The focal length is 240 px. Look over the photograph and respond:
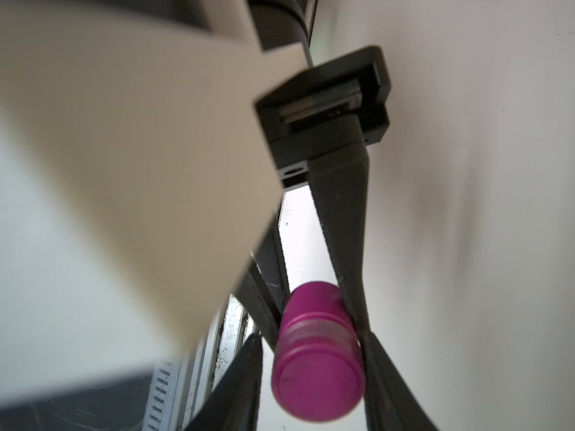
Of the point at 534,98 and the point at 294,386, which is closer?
the point at 294,386

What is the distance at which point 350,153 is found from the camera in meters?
0.079

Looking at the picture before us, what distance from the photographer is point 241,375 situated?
0.076 meters

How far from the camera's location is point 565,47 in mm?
207

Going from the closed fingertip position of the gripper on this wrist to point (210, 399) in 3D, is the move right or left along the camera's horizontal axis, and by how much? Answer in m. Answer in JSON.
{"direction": "left", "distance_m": 0.029}

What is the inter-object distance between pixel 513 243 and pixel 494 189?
0.050 m

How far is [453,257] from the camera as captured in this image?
0.226m

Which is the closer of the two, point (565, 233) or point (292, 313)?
point (292, 313)

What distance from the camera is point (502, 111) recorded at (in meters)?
0.221

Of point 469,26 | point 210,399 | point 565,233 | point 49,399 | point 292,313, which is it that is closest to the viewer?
point 210,399

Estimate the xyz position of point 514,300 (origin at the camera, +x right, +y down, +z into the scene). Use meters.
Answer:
(0.210, 0.073, 0.208)

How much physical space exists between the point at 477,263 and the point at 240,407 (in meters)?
0.244

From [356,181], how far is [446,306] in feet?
0.714

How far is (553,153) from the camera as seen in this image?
0.672 ft

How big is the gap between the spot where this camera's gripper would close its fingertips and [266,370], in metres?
0.222

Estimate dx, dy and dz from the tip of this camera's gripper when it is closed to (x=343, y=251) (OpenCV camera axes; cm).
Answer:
(1.3, -3.7, -0.7)

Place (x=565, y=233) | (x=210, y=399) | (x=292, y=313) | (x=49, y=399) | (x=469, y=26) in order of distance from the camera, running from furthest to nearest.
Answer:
(x=49, y=399) > (x=469, y=26) > (x=565, y=233) > (x=292, y=313) > (x=210, y=399)

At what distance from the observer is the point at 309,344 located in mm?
82

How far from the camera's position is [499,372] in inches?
8.21

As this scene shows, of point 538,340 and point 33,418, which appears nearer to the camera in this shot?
point 538,340

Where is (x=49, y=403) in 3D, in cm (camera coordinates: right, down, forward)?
(-33.9, 25.1, 37.6)

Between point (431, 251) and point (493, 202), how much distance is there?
0.236 feet

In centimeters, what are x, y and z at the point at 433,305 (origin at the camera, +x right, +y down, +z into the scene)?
(14.5, 8.3, 22.9)

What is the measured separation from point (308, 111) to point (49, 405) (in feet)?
1.761

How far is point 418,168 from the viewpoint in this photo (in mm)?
242

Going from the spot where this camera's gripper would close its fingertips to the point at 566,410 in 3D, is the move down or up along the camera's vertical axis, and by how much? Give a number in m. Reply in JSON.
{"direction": "down", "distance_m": 0.108}

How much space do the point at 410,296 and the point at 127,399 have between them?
37.7cm
